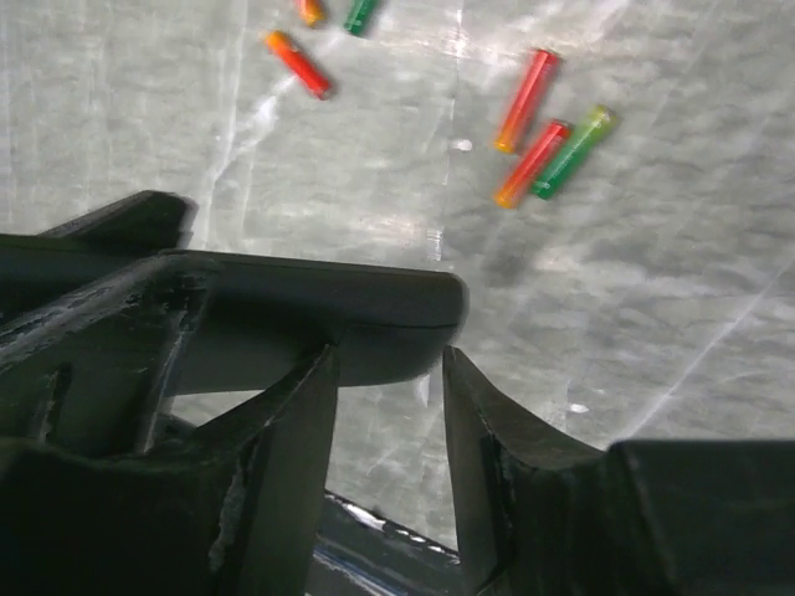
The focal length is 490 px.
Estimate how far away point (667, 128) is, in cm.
19.2
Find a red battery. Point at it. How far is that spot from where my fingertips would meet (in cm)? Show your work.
Where the fingertips would meet: at (389, 355), depth: about 14.9 cm
Red battery: at (555, 133), depth: about 20.4 cm
Forward = object depth - fingertip depth = 20.4 - 14.9 = 5.5 cm
Right of the fingertips: about 6.8 cm
Down from the fingertips: about -8.6 cm
Distance = sqrt(forward^2 + right^2 + down^2) = sqrt(5.5^2 + 6.8^2 + (-8.6)^2) = 12.3 cm
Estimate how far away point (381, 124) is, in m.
0.249
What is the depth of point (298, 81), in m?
0.264
